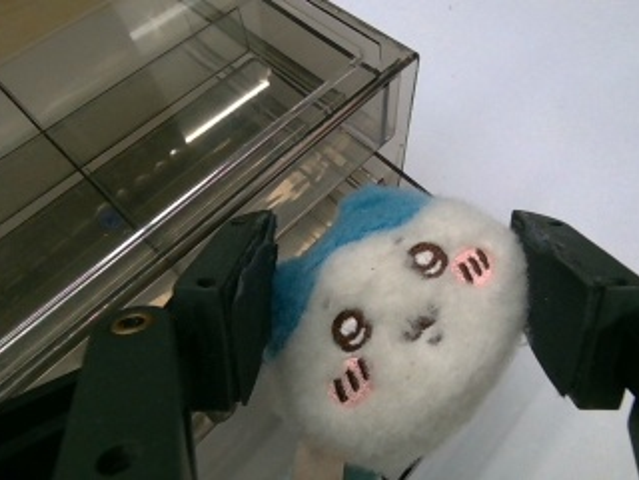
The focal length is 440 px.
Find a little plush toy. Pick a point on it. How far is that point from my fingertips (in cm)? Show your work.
Where the fingertips would meet: pixel (400, 269), depth ≈ 11.4 cm
Little plush toy: pixel (400, 303), depth ≈ 7.5 cm
Ahead = object depth - fingertip depth = 7.5 - 11.4 = -3.9 cm
Right of the fingertips ≈ -0.3 cm
Down from the fingertips ≈ 0.3 cm
Straight-line distance = sqrt(ahead^2 + right^2 + down^2) = sqrt((-3.9)^2 + (-0.3)^2 + 0.3^2) = 3.9 cm
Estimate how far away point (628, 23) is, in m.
0.273
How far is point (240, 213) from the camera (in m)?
0.089
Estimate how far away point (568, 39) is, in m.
0.266
